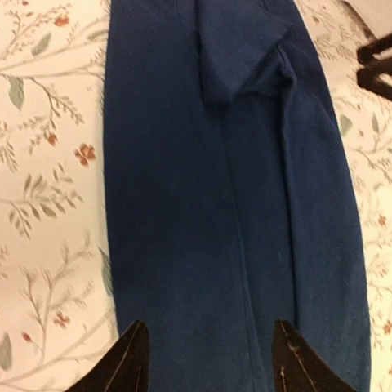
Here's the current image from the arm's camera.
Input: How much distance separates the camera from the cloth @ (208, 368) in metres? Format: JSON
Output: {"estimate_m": 0.185}
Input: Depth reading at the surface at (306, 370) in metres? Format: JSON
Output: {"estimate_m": 0.060}
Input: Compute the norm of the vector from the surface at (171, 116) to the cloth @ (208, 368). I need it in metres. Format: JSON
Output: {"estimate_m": 0.199}
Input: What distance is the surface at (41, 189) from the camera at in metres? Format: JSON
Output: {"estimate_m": 0.187}
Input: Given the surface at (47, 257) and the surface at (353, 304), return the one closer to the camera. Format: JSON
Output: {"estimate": "surface at (47, 257)"}
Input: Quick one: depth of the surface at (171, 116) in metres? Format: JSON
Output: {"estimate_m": 0.216}
